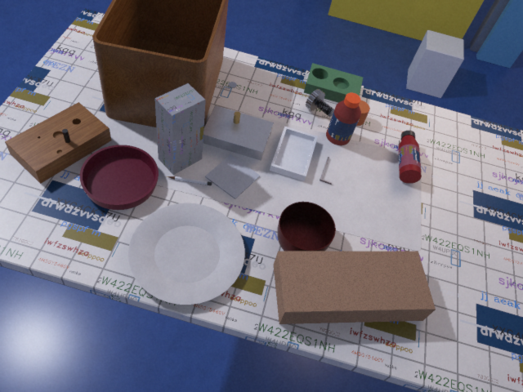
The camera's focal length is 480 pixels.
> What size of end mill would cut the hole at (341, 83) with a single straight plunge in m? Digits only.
0.04
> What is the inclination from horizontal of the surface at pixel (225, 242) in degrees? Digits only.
19
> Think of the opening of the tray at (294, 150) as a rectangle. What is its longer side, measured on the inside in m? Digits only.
0.10
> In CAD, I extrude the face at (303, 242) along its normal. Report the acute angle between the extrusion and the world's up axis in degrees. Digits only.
0
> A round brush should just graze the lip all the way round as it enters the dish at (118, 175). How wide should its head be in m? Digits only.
0.13
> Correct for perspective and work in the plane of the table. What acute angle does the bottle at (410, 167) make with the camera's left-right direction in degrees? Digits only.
82
